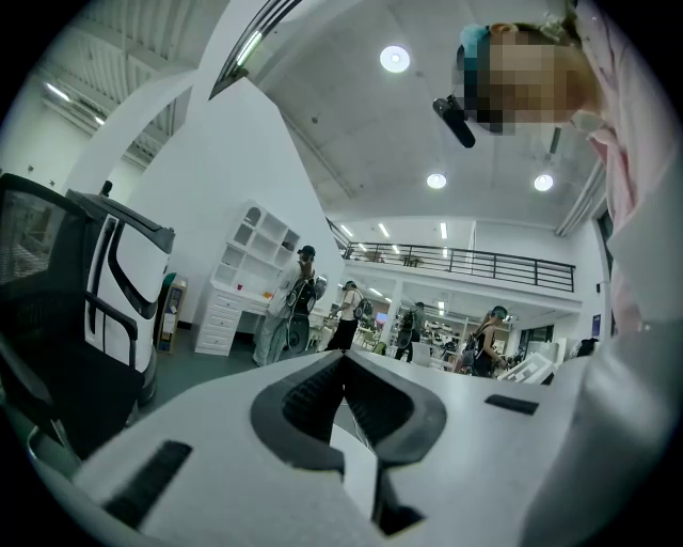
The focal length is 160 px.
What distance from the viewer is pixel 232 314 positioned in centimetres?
152.8

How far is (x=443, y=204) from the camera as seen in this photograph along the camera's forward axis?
15.522 feet

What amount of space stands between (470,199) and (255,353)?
6.846 meters

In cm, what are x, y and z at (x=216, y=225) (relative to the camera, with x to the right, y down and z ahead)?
(-155.4, -57.5, 167.0)

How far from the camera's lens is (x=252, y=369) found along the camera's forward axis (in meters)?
1.508

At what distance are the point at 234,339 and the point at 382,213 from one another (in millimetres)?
5975

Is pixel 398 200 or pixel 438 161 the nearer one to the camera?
pixel 438 161

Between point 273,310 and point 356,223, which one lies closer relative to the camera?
point 273,310

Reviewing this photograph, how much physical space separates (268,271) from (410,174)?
5654 mm

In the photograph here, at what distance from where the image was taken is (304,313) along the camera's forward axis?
1846 millimetres

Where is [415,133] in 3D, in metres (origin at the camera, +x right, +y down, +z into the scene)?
(2.203, -4.099, 3.598)

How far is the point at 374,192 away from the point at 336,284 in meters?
4.565

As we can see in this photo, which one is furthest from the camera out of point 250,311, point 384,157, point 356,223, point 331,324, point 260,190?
point 356,223

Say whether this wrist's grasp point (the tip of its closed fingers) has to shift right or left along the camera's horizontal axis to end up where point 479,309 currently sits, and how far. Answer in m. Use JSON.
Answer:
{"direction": "right", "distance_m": 4.529}

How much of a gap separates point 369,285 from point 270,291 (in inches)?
159.36

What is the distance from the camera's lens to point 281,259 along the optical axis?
7.852 feet

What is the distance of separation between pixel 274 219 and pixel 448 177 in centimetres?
567.4

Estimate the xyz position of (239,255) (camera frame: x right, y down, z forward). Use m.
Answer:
(-1.310, -0.209, 1.878)

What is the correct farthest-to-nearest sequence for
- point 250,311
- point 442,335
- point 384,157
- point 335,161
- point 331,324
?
point 335,161
point 384,157
point 442,335
point 331,324
point 250,311

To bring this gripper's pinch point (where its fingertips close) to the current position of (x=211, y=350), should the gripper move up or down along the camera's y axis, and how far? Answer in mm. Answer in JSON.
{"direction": "down", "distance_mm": 801}

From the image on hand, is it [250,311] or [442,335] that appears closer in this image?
[250,311]

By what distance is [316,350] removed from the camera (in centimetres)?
291.6

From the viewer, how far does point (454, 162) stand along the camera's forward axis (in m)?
3.865

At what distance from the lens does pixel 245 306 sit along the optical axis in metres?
1.652

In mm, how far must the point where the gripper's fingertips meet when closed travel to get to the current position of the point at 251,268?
2351

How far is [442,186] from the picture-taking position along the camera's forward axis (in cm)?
383.3

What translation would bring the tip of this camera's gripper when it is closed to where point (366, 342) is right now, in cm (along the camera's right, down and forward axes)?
(84.0, 226.8, 489.5)
